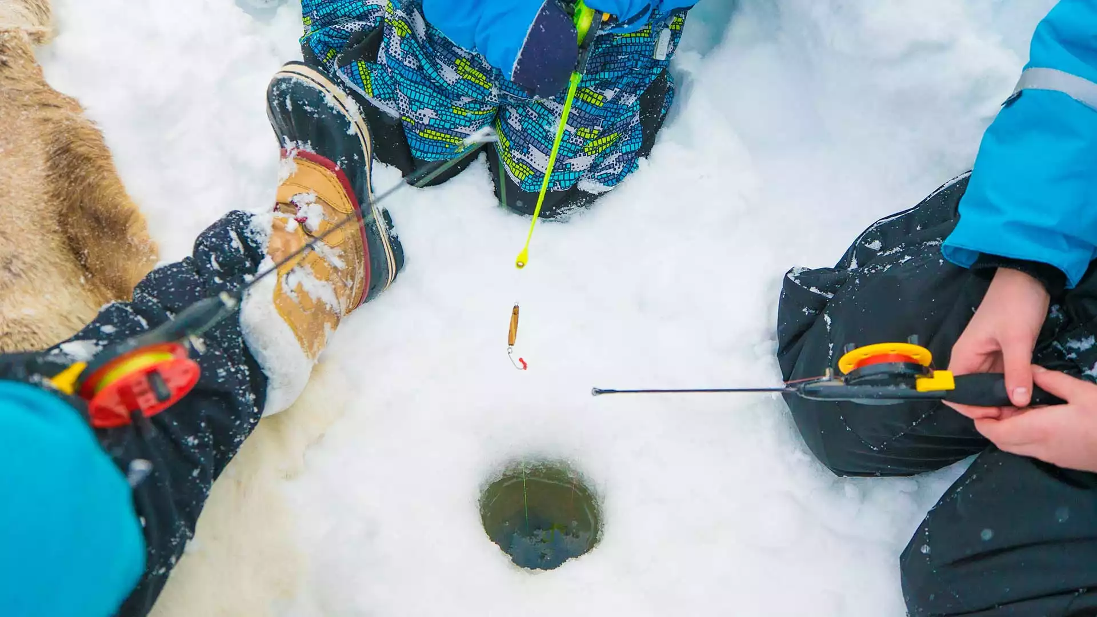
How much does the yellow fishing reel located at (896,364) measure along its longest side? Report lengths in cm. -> 10.2
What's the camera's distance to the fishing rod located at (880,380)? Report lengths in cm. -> 64.5
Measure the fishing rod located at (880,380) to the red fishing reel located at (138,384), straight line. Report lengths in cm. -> 62.0
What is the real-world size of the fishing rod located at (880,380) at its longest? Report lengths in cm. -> 40.6
